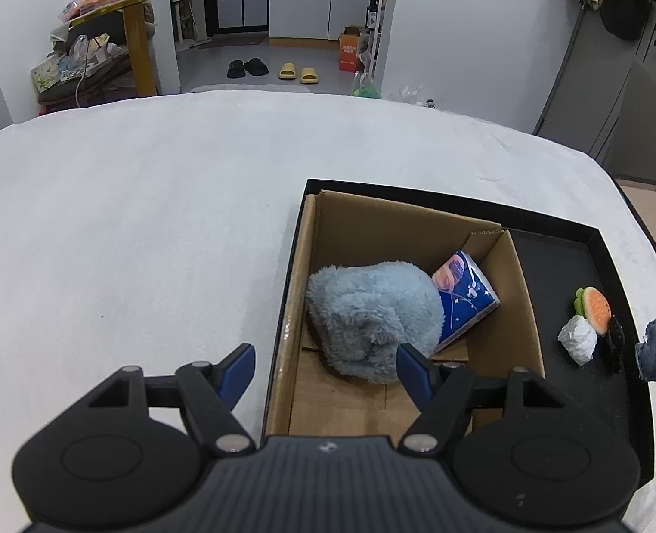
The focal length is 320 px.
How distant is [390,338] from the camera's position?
0.183 meters

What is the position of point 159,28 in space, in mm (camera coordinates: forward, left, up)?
(1078, 812, 1158)

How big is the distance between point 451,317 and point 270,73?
195.9cm

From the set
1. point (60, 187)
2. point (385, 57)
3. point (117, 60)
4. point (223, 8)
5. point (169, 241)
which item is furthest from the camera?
point (223, 8)

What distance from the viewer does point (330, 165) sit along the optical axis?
414 mm

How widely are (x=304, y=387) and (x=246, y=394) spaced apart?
4.5cm

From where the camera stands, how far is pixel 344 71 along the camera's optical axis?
5.841 ft

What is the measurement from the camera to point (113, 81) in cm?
89.7

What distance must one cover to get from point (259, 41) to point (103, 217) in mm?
2611

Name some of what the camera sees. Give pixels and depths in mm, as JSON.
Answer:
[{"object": "blue tissue pack", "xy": [469, 300], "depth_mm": 210}, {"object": "cardboard box", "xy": [417, 227], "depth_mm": 226}, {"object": "big fluffy grey-blue plush", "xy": [370, 317], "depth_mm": 177}]

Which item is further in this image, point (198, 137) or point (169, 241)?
point (198, 137)

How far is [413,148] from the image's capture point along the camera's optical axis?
1.522 feet

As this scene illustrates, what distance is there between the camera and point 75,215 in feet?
1.091

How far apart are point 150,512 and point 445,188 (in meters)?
0.442

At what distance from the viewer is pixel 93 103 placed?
0.869m

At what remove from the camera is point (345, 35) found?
5.346 ft

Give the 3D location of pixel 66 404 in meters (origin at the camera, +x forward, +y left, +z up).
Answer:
(0.196, 0.234, -0.122)

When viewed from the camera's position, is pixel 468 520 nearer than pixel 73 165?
Yes
